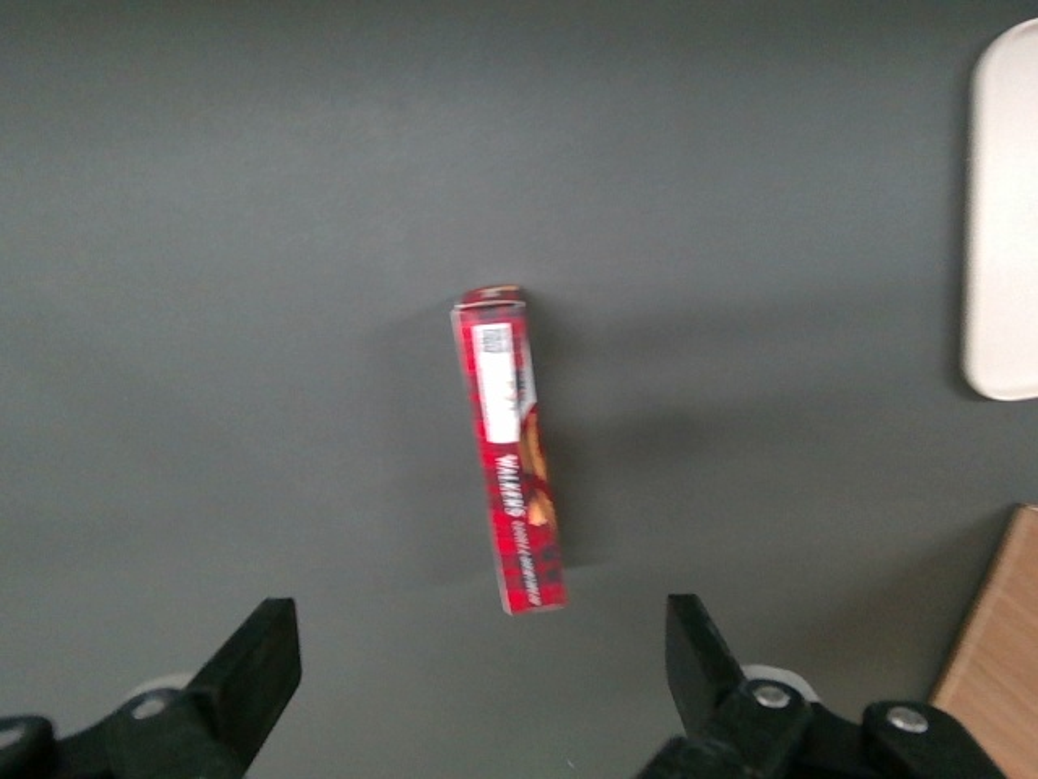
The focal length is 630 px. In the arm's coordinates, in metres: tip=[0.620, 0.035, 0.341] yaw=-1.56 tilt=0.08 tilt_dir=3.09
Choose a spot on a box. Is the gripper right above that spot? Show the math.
Box: at (510, 451)
Going straight down, the gripper lands at: (502, 395)
Error right in the picture ≈ 0.004 m
Error up in the picture ≈ -0.036 m
Picture right, in the arm's axes = (cos(yaw), sin(yaw)) = (cos(-1.56), sin(-1.56)) = (0.011, -1.000)
Picture up, in the arm's axes = (-sin(yaw), cos(yaw)) = (1.000, 0.011)
Move = error right × picture right + error up × picture up = 0.004 × (0.011, -1.000) + (-0.036) × (1.000, 0.011) = (-0.036, -0.004) m
New position = tip + move = (0.620, 0.035) + (-0.036, -0.004) = (0.584, 0.031) m
Length of the move = √((-0.036)² + (-0.004)²) = 0.036 m
Lined up (within 0.02 m)? 0.036 ≥ 0.02, so no
